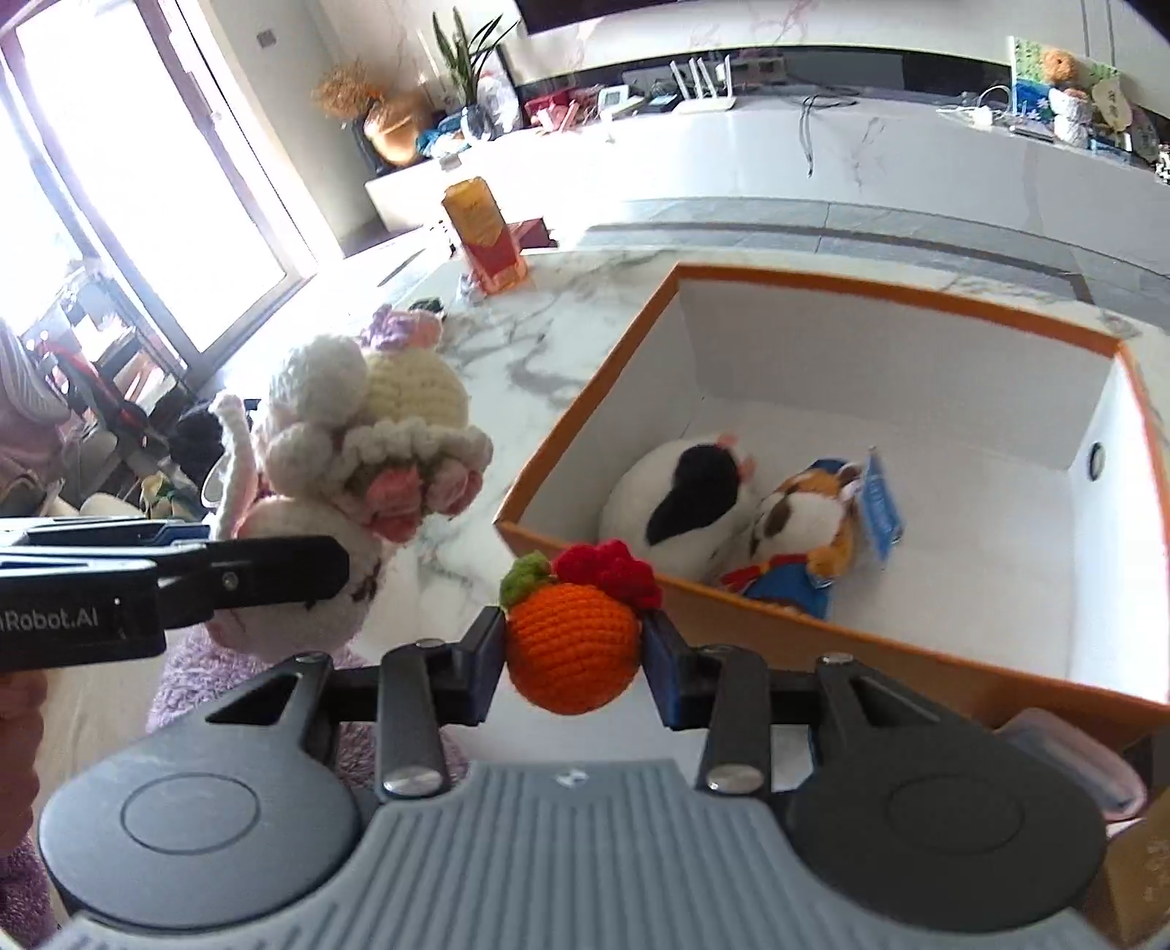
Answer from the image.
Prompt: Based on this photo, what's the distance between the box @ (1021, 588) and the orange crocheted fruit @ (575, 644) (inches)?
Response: 11.5 inches

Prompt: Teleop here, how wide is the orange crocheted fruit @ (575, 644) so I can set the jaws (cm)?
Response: 2.9 centimeters

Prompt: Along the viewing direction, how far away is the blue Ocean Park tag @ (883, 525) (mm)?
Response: 250 millimeters

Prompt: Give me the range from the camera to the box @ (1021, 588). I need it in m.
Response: 0.235 meters

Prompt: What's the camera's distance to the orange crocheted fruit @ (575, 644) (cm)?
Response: 11.0 centimeters

